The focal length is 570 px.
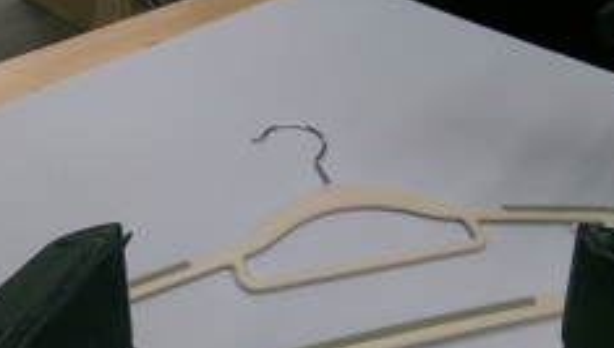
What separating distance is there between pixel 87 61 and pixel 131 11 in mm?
1351

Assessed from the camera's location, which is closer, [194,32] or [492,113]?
[492,113]

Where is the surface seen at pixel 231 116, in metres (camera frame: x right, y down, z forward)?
(-0.058, -0.043, 0.433)

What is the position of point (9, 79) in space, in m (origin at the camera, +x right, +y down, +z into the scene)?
(-0.255, -0.080, 0.483)

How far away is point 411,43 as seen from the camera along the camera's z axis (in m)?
0.560

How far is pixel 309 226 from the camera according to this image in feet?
1.133

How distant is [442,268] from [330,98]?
0.190m

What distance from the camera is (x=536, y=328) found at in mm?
298

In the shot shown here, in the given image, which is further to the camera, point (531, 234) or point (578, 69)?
point (578, 69)

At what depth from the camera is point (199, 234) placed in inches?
13.03

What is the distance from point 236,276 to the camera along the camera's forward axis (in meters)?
0.307

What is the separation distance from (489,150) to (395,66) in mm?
133

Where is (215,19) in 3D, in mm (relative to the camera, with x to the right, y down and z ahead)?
(-97, -161, 610)

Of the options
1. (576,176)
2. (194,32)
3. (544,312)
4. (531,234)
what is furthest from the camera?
(194,32)

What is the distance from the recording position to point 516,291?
12.53 inches

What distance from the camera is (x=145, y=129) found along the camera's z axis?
408 mm

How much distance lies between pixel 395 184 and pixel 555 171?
4.76 inches

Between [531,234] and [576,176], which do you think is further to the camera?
[576,176]

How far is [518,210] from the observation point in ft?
1.222

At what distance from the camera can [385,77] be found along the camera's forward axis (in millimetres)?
503

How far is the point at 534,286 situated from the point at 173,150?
0.246m

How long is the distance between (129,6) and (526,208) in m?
1.596

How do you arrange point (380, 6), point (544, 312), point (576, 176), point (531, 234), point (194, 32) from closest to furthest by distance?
point (544, 312)
point (531, 234)
point (576, 176)
point (194, 32)
point (380, 6)
